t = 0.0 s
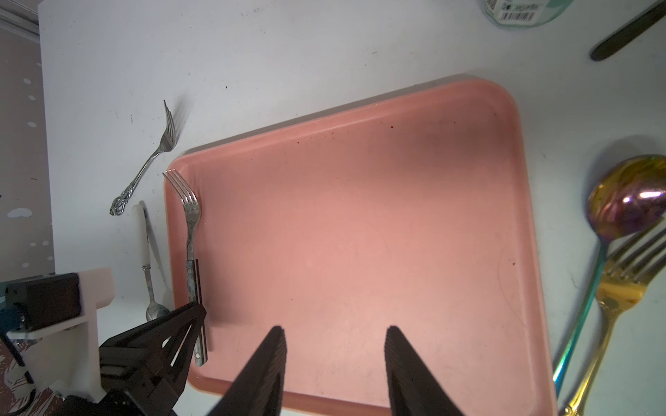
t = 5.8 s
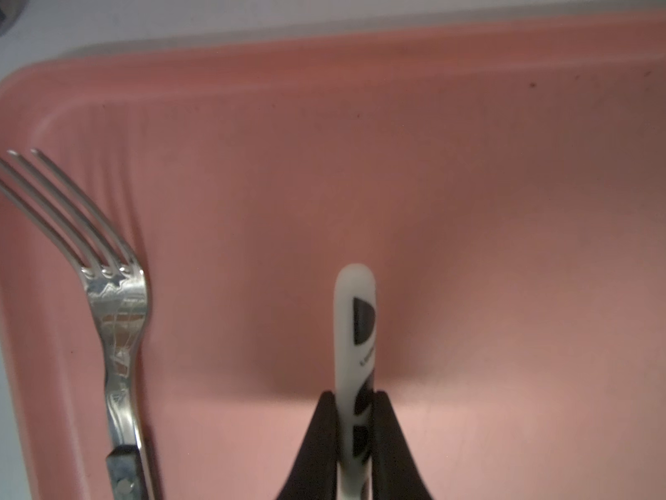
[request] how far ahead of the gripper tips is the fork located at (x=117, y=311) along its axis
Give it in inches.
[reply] 0.8 inches
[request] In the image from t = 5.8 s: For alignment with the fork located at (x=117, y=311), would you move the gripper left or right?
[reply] left
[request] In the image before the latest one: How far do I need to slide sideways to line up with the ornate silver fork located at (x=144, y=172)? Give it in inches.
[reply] 10.8 inches to the left
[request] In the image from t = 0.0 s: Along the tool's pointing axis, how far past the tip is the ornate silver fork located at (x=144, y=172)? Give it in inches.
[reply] 10.0 inches
